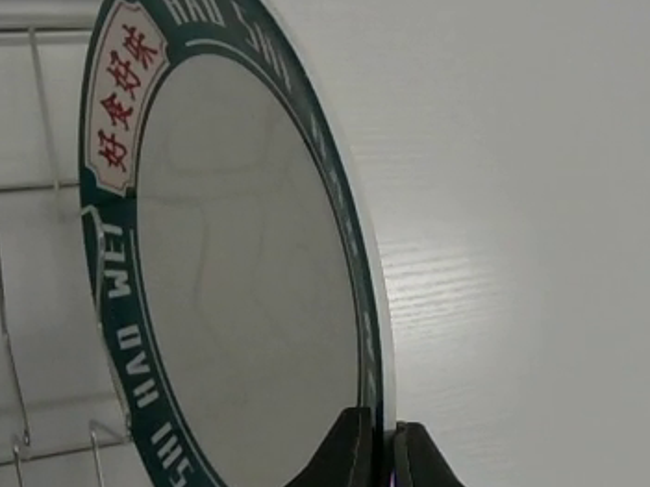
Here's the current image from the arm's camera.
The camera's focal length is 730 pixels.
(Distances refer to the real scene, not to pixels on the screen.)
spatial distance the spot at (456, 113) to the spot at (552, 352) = 13.4 cm
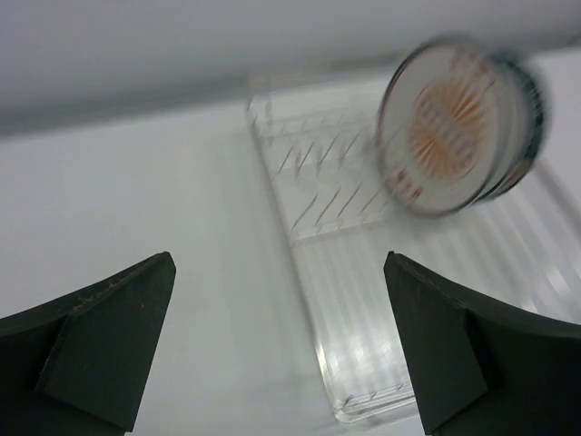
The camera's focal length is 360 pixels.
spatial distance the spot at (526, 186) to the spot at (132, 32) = 61.1 cm
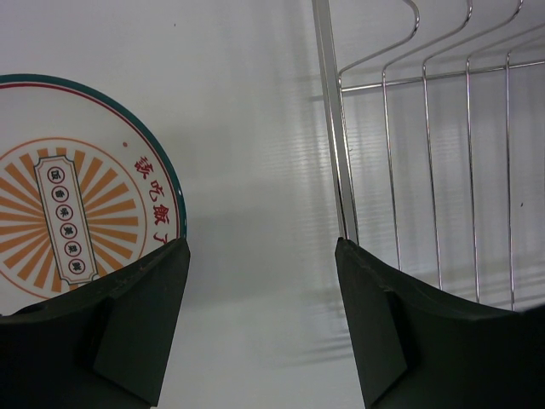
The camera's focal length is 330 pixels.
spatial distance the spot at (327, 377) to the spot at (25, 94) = 31.7 cm
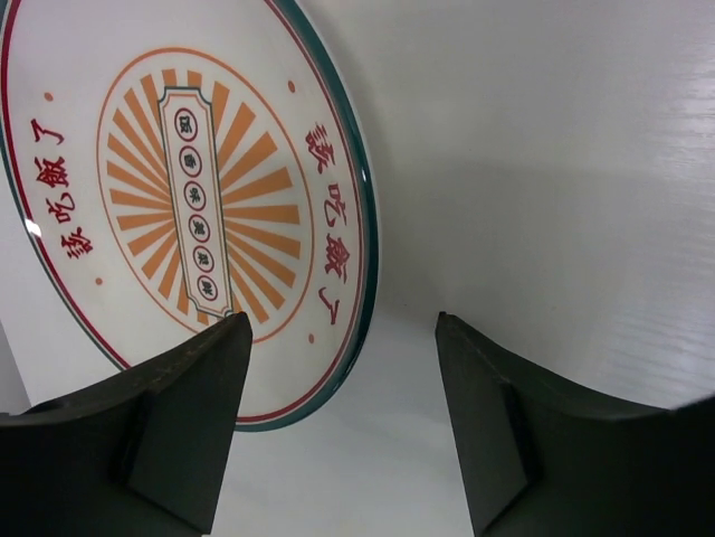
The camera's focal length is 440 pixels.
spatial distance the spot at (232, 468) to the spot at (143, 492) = 18.2 cm
